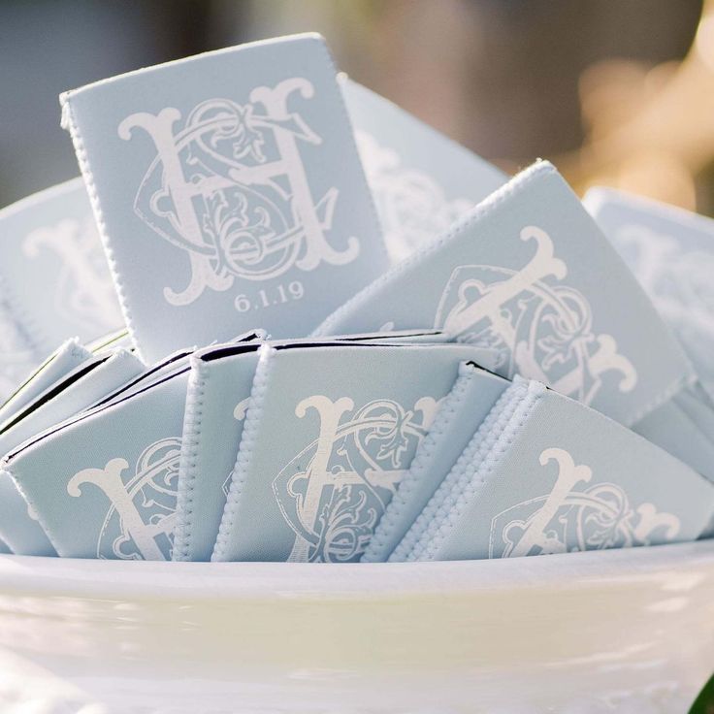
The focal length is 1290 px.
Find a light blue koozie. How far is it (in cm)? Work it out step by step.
Location: (534, 299)
Endpoints: (411, 255), (691, 369)
Size in pixels = sqrt((691 - 411)^2 + (369 - 255)^2) = 302 px
Actual size ≈ 11.6 cm
Depth = focal length * actual size / size in pixels = 1290 * 11.6 / 302 = 49.5 cm
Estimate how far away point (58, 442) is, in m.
0.42
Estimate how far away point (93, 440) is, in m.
0.43
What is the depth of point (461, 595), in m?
0.41
